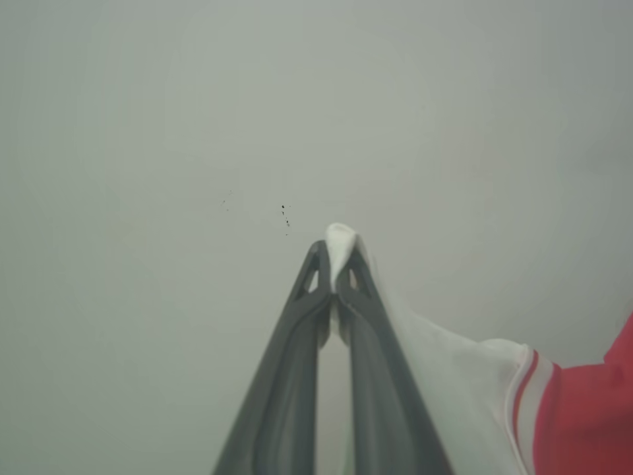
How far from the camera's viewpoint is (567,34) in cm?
56.9

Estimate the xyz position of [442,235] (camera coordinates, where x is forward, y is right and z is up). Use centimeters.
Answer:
(54.8, 22.3, 0.3)

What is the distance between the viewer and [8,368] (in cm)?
47.2

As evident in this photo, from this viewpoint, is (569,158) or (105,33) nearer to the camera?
(105,33)

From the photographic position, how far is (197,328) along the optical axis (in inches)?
19.70

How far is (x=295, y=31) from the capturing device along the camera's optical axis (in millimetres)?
544

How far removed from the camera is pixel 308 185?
53.3 centimetres

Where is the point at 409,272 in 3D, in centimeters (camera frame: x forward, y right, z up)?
(53.7, 16.0, -6.0)

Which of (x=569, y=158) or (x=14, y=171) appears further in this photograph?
(x=569, y=158)

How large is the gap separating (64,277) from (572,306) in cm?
87.5

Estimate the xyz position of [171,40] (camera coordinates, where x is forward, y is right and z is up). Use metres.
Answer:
(0.527, -0.238, 0.323)

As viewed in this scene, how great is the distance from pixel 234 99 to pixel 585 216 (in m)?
0.700

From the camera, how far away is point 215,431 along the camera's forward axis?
1.612 feet

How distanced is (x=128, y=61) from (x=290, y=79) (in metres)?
0.259

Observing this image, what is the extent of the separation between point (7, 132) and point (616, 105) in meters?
1.102

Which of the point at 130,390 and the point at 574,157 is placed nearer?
the point at 130,390

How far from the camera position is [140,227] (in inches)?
19.79

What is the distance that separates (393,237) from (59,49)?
2.020 ft

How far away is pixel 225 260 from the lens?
1.679 ft

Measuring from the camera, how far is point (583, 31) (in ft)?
1.871

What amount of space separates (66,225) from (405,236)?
0.523 metres
